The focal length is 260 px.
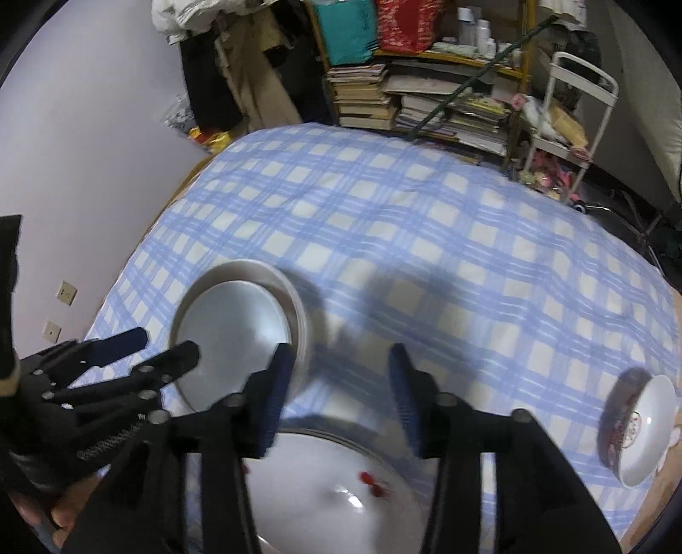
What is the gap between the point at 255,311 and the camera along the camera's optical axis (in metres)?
0.192

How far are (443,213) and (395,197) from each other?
0.187ft

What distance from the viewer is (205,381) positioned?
7.23 inches

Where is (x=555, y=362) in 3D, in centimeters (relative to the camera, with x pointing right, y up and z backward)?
(20.1, -7.4, -17.6)

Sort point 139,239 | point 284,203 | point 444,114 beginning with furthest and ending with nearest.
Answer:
point 139,239
point 444,114
point 284,203

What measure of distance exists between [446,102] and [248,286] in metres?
0.804

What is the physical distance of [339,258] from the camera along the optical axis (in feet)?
0.840

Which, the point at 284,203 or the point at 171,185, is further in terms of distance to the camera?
the point at 171,185

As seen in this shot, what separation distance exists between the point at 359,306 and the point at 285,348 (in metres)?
0.125

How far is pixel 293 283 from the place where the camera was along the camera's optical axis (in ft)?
0.834

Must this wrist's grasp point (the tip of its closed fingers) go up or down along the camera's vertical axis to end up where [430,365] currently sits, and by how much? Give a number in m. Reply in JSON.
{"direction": "down", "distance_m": 0.032}

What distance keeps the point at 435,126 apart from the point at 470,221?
76.3cm

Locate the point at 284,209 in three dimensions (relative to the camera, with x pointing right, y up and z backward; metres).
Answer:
(-0.067, 0.089, -0.308)

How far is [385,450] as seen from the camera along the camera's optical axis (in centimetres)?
17.9

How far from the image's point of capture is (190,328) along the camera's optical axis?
19.9 centimetres

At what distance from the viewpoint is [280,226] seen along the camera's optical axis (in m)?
0.295

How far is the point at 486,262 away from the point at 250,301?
0.222 metres

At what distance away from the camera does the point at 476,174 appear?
0.943 ft

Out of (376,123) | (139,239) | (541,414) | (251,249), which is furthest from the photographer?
(139,239)

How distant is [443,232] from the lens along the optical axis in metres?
0.255

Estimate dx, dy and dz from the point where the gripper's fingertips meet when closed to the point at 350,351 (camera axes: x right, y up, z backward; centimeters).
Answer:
(0.7, -2.2, -8.9)

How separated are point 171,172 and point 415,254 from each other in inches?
46.41

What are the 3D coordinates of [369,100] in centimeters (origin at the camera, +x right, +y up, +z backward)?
(10.4, 65.5, -77.7)

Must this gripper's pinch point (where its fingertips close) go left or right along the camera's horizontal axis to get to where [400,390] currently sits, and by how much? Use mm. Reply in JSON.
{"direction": "right", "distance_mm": 21}

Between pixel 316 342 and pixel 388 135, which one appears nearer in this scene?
pixel 316 342

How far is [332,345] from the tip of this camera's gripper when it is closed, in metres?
0.095

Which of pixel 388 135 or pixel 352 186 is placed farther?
pixel 388 135
